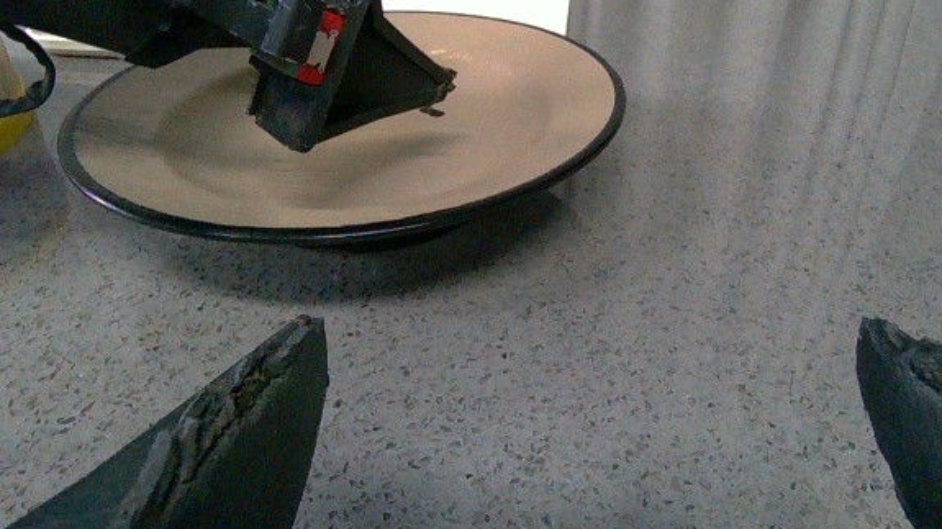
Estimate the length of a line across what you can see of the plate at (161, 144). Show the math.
True span ≈ 19.7 cm
Edge pixels: (81, 188), (619, 82)
Span in pixels = √((619 − 81)² + (188 − 82)²) = 548 px
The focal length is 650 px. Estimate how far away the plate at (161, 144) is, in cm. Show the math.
Depth = focal length × true span / span in pixels = 650 × 19.7 / 548 = 23.4 cm
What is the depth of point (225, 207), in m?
0.206
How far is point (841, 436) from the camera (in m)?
0.186
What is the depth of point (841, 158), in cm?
33.8
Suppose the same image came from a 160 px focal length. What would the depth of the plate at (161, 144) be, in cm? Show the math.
Depth = focal length × true span / span in pixels = 160 × 19.7 / 548 = 5.8 cm
